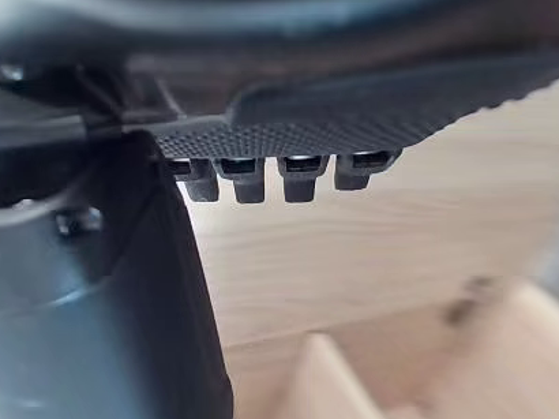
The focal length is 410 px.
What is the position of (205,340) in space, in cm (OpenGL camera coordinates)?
(-1.3, -2.3, -6.8)

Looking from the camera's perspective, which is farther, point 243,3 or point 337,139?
point 337,139

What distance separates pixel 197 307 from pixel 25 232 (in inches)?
1.17

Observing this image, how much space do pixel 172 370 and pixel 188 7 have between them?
0.048 meters

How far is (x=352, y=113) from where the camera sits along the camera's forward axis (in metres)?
0.064

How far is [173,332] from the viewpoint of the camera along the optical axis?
0.060 m

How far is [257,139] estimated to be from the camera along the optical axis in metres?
0.071

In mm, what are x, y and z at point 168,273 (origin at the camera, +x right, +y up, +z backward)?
(-17, -10, -60)

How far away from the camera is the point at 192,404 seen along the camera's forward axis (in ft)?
0.204

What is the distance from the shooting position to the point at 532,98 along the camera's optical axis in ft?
1.601

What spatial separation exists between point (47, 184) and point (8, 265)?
0.038 ft

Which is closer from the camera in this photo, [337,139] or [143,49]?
[143,49]

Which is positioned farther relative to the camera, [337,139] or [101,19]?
[337,139]

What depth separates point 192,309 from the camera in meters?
0.065

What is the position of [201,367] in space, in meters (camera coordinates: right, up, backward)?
(-0.013, -0.026, -0.066)

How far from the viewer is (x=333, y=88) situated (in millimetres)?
57

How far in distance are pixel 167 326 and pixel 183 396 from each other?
0.012 metres

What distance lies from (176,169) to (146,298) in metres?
0.056

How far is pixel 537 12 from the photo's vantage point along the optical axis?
5.2 centimetres

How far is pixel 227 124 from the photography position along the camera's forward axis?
0.209 feet
